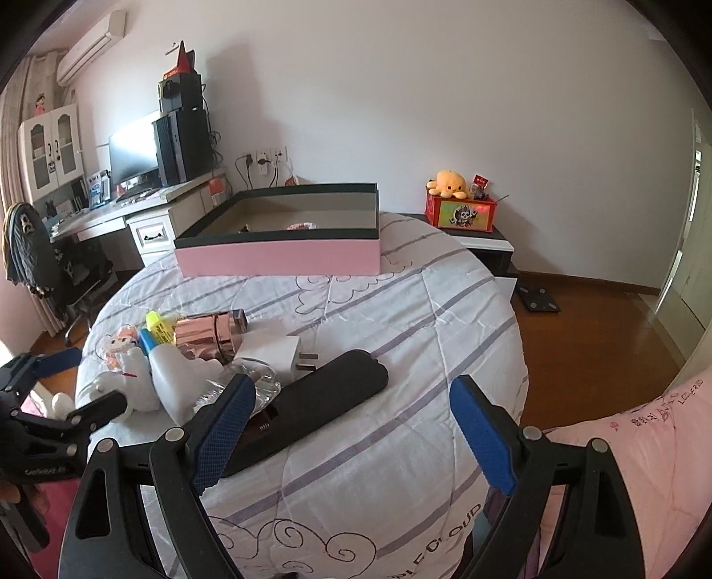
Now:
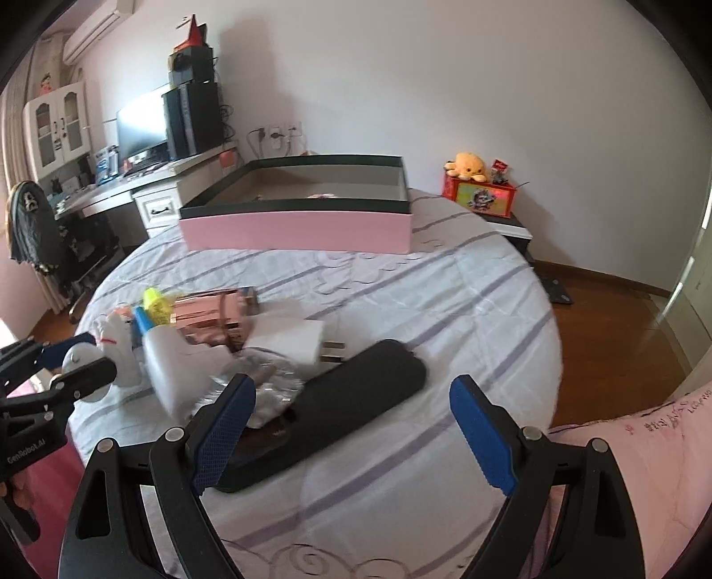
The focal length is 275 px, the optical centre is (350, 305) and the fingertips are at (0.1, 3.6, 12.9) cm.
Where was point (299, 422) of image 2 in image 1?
[279, 417]
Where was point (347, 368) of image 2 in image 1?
[319, 374]
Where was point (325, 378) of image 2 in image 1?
[300, 383]
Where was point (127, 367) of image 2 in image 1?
[136, 380]
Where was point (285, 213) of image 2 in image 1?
[269, 243]
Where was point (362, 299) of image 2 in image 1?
[336, 317]
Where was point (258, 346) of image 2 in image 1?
[246, 356]
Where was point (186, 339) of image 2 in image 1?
[185, 354]
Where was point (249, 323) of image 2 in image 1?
[238, 340]
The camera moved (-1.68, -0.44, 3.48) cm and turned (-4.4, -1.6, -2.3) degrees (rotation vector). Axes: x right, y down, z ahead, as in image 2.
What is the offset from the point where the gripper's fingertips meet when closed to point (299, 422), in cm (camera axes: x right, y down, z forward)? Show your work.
Same point in image 1: (279, 417)
Lens distortion: small
With the camera's turn undone = (279, 417) rotated by (4.4, 1.6, 2.3) degrees = (285, 390)
Shift in y = 390 - 422 = -32 px
Pixels from centre = 390 - 305 = 85 px
Depth = (focal length * move down - pixels from centre * move ahead) / shift = (275 * (-0.44) - 85 * 3.48) / (-32) = (-121 - 295.8) / (-32) = -416.8 / (-32) = 13.0 cm
Right of the camera: about -2.6 cm
Down from the camera: about 6.0 cm
Offset = (right, down, depth) - fingertips = (-2.6, 6.0, 13.0) - (0.1, 3.6, 12.9) = (-2.7, 2.4, 0.1) cm
If I closed now, would that point be between the fingertips? no
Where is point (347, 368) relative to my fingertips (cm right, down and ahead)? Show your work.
Same point in image 1: (319, 374)
Lens distortion: small
With the camera's turn undone = (319, 374) rotated by (4.4, 1.6, 2.3) degrees = (325, 351)
Shift in x = 325 - 347 = -22 px
Pixels from centre = 325 - 350 = -25 px
Depth = (focal length * move right - pixels from centre * move ahead) / shift = (275 * (-1.68) - (-25) * 3.48) / (-22) = (-462 - (-87)) / (-22) = -375 / (-22) = 17.0 cm
Right of the camera = (x - centre x) * depth / focal length = (347 - 350) * 17.0 / 275 = -0.2 cm
Down from the camera = (y - centre y) * depth / focal length = (368 - 305) * 17.0 / 275 = 3.9 cm
Offset = (right, down, depth) - fingertips = (-0.2, 3.9, 17.0) - (0.1, 3.6, 12.9) = (-0.3, 0.3, 4.1) cm
If I closed now, would that point be between the fingertips? no
